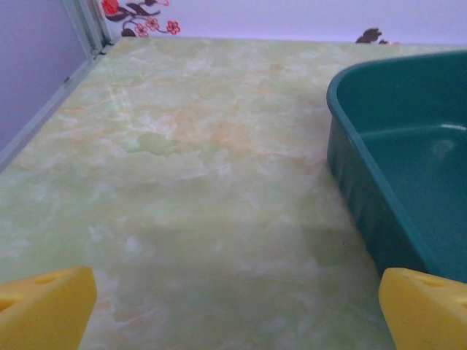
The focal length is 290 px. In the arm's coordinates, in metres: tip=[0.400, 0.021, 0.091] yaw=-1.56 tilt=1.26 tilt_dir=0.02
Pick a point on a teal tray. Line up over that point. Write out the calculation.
Teal tray: pixel (398, 145)
Spot straight below the gripper: (239, 330)
Error right in the image ≈ 0.130 m
Error up in the image ≈ 0.137 m
Image right, in the arm's axes = (cos(yaw), sin(yaw)) = (cos(-1.56), sin(-1.56)) = (0.011, -1.000)
Image up, in the arm's axes = (-sin(yaw), cos(yaw)) = (1.000, 0.011)
Move = error right × image right + error up × image up = 0.130 × (0.011, -1.000) + 0.137 × (1.000, 0.011) = (0.138, -0.128) m
New position = tip + move = (0.400, 0.021) + (0.138, -0.128) = (0.538, -0.107) m
Distance to move = √(0.138² + (-0.128)²) = 0.188 m
Lined up before moving (within 0.02 m)? 0.188 ≥ 0.02, so no
